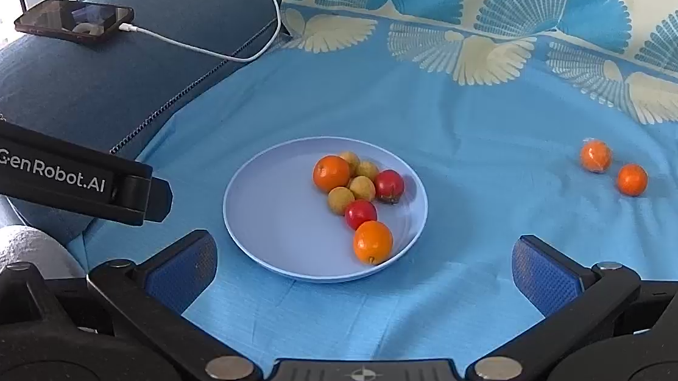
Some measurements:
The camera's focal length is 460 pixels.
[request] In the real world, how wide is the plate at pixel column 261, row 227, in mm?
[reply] 194 mm
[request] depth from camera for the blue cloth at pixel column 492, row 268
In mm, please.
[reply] 382 mm
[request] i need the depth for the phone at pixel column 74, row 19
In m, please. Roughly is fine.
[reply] 0.44 m
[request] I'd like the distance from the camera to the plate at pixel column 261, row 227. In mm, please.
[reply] 419 mm
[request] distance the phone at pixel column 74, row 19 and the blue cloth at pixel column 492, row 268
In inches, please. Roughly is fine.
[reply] 20 in
